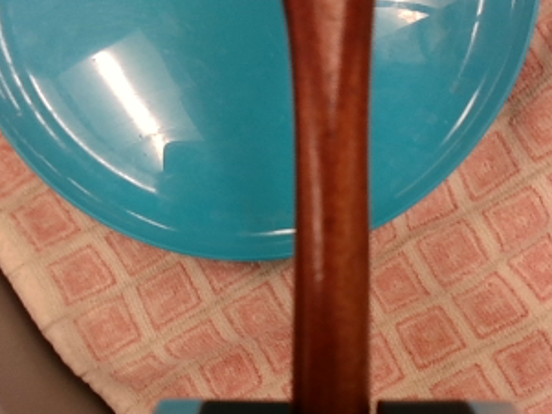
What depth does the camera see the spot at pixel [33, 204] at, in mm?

188 mm

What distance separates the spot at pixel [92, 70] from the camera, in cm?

17.7 cm

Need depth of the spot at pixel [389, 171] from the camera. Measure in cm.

17.4 cm

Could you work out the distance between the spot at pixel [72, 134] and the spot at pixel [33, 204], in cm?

2.9 cm

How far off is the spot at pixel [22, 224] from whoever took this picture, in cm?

19.0 cm

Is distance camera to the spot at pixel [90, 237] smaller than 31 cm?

yep

